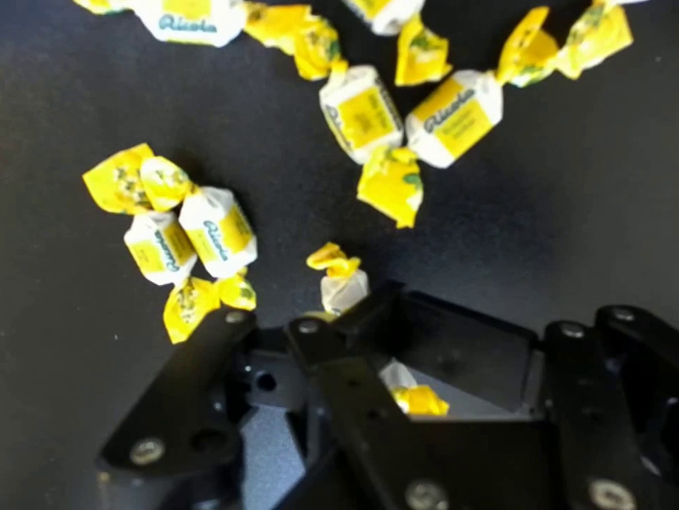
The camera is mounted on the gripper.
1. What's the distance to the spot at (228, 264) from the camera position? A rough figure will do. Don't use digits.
fifteen centimetres
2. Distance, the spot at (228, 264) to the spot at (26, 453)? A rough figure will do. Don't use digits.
fifteen centimetres
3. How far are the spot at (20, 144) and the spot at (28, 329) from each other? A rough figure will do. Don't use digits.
seven centimetres
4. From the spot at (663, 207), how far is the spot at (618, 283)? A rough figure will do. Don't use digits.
three centimetres
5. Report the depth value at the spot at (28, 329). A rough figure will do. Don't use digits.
nineteen centimetres
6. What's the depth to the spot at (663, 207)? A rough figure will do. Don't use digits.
sixteen centimetres
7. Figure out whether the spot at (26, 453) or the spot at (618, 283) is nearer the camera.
the spot at (618, 283)
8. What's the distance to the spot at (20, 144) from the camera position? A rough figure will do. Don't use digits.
fifteen centimetres
